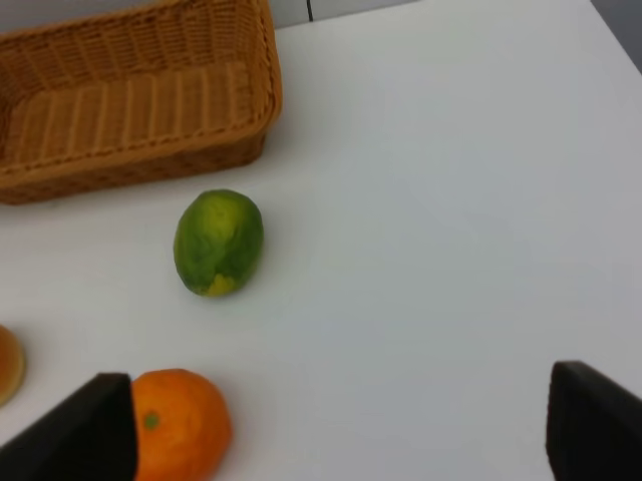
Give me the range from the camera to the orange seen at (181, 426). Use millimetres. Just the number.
347

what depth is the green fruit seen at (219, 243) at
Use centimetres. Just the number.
41.8

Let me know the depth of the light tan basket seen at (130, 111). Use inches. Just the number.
22.9

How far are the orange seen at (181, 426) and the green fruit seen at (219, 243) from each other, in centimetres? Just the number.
12.7

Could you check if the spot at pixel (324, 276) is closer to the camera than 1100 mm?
yes

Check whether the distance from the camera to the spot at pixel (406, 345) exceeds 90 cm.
no

